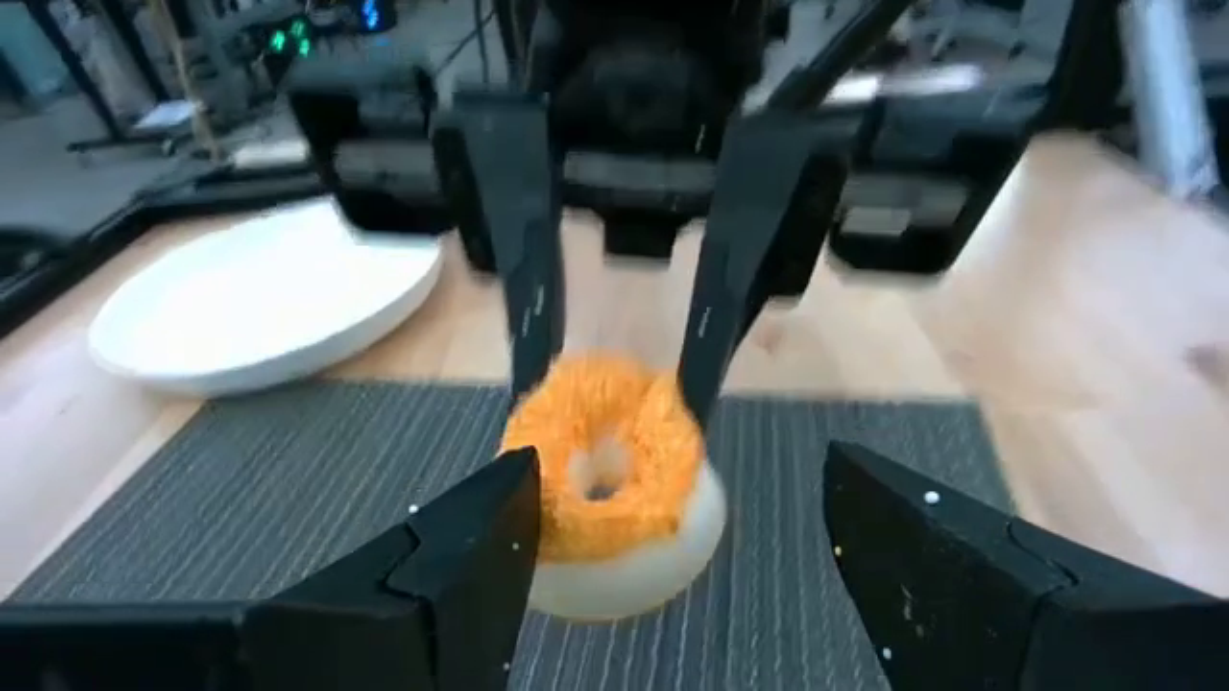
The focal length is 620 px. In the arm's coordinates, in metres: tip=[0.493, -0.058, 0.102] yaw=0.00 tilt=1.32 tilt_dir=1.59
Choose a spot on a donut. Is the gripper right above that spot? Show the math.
Donut: at (634, 492)
Spot straight below the gripper: (677, 467)
Offset right in the image ~ -0.007 m
Offset up in the image ~ -0.002 m
Image right, in the arm's axes = (cos(yaw), sin(yaw)) = (cos(0.00), sin(0.00)) = (1.000, 0.000)
Image up, in the arm's axes = (-sin(yaw), cos(yaw)) = (0.000, 1.000)
Move = offset right * image right + offset up * image up = -0.007 * (1.000, 0.000) + (-0.002) * (0.000, 1.000) = (-0.007, -0.002) m
Target = tip + move = (0.493, -0.058) + (-0.007, -0.002) = (0.486, -0.060) m
Distance to move = sqrt((-0.007)**2 + (-0.002)**2) = 0.007 m
Lined up (within 0.02 m)? 0.007 < 0.02, so yes
